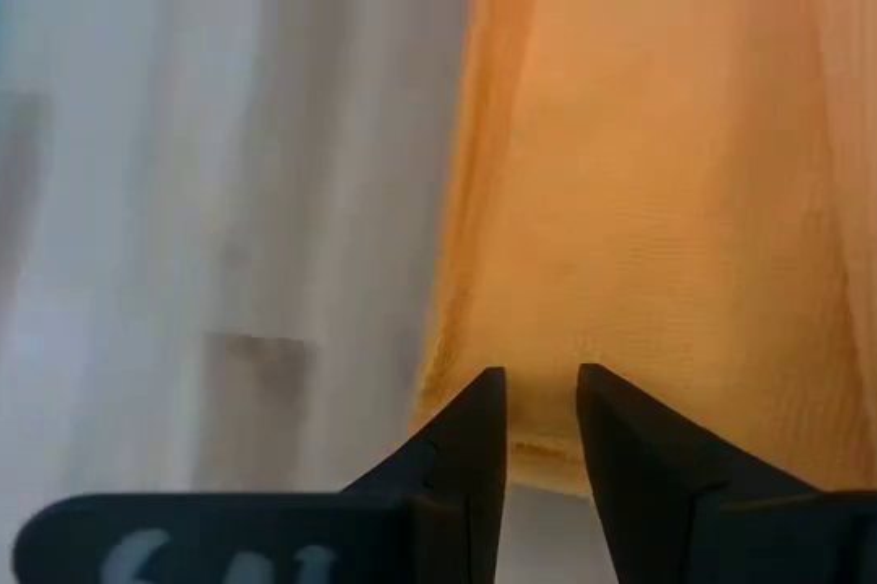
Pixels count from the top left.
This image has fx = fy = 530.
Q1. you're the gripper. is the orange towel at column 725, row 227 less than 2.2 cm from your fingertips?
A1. No.

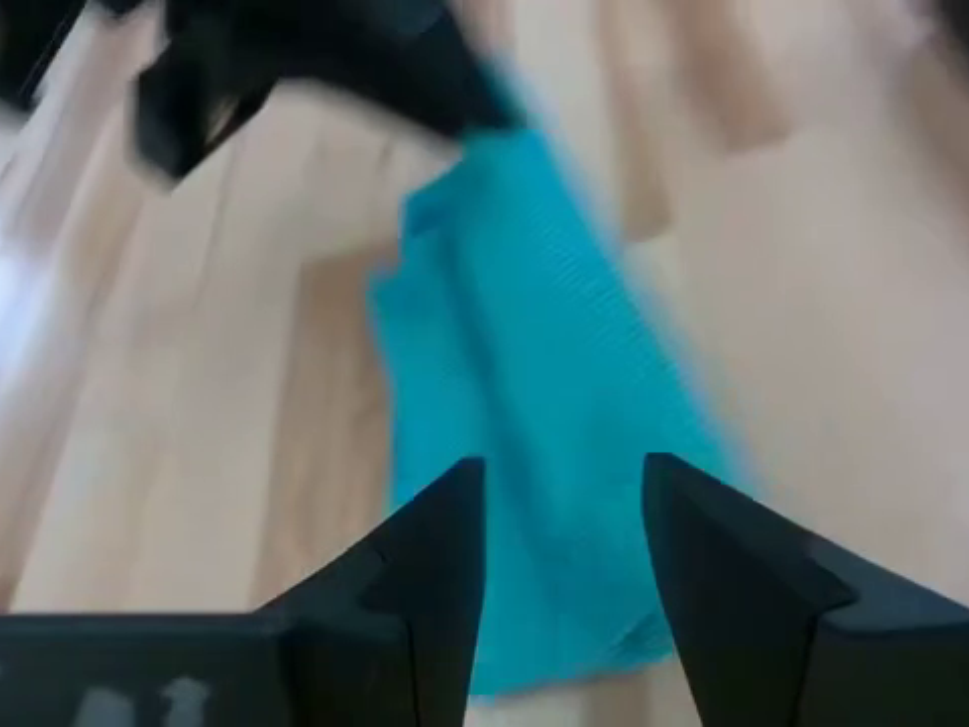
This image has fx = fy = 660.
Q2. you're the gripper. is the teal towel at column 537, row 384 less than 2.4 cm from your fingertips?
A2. No.

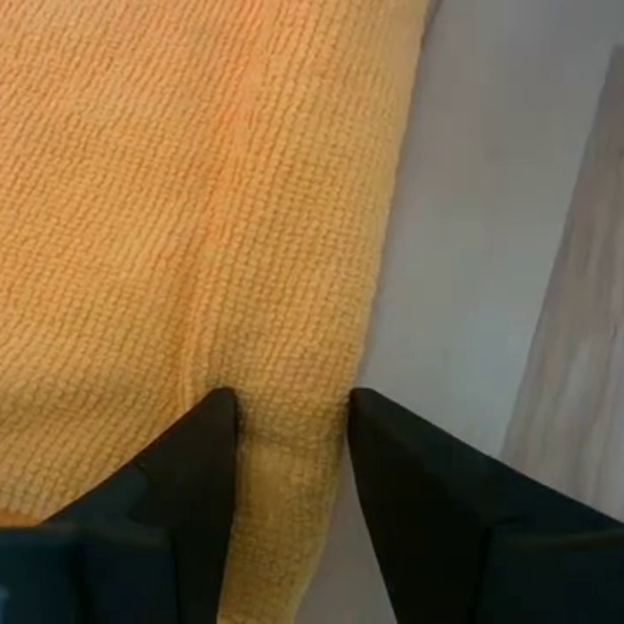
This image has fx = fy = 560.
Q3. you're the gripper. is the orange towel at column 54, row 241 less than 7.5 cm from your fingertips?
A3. Yes.

